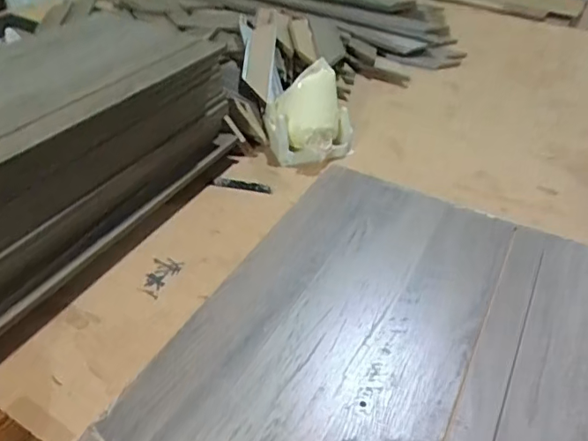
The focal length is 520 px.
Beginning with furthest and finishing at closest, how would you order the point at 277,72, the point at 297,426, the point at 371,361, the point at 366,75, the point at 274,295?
the point at 366,75
the point at 277,72
the point at 274,295
the point at 371,361
the point at 297,426

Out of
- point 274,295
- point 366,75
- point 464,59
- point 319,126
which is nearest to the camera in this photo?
point 274,295

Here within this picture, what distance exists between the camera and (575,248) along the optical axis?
60.6cm

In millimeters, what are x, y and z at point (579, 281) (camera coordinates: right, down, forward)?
(308, 66, 564)

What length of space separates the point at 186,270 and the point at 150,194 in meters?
0.098

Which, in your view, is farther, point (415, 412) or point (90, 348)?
point (90, 348)

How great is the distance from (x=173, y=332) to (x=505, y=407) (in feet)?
0.966

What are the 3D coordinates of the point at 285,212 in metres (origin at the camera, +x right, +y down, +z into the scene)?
(-0.011, -0.010, 0.636)

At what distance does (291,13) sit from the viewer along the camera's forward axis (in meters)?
0.930

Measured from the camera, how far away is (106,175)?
525mm

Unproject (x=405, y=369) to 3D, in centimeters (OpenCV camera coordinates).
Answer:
(9.5, 12.6, 44.2)

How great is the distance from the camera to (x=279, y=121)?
688 mm

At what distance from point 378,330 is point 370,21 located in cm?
72.7

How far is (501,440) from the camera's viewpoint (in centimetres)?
40.9

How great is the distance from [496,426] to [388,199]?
0.897 ft

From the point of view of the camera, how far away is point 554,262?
1.876 ft

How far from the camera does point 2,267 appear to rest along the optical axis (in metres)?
0.445

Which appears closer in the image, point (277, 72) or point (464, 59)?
point (277, 72)

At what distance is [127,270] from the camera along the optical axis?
55.1 cm

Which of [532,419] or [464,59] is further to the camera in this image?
[464,59]

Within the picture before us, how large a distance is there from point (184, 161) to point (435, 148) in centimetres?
49.4

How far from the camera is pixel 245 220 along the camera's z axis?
2.038 feet

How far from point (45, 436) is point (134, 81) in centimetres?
33.1
